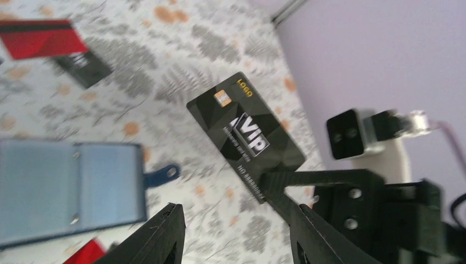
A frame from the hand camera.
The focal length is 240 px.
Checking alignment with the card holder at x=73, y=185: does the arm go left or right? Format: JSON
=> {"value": "left"}
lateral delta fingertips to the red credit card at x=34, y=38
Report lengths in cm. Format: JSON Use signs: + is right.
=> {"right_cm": -25.7}
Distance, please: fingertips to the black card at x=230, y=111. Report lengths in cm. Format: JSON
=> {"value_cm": 8.9}
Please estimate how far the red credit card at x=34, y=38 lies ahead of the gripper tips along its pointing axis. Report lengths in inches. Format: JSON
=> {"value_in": 9.6}
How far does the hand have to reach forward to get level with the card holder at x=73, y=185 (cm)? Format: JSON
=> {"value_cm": 14.1}
